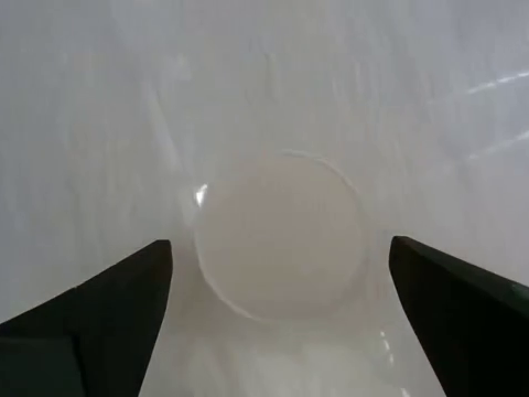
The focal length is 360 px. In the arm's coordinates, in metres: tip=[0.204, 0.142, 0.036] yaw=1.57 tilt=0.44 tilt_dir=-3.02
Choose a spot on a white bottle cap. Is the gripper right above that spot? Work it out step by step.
White bottle cap: at (279, 234)
Where the gripper would land: (289, 258)
Error right in the image ~ -0.003 m
Error up in the image ~ 0.008 m
Image right, in the arm's axes = (cos(yaw), sin(yaw)) = (cos(1.57), sin(1.57)) = (0.001, 1.000)
Image up, in the arm's axes = (-sin(yaw), cos(yaw)) = (-1.000, 0.001)
Move = error right * image right + error up * image up = -0.003 * (0.001, 1.000) + 0.008 * (-1.000, 0.001) = (-0.008, -0.003) m
Goal = tip + move = (0.204, 0.142) + (-0.008, -0.003) = (0.196, 0.139) m
Length of the move = sqrt((-0.008)**2 + (-0.003)**2) = 0.009 m
Lined up (within 0.02 m)? 0.009 < 0.02, so yes
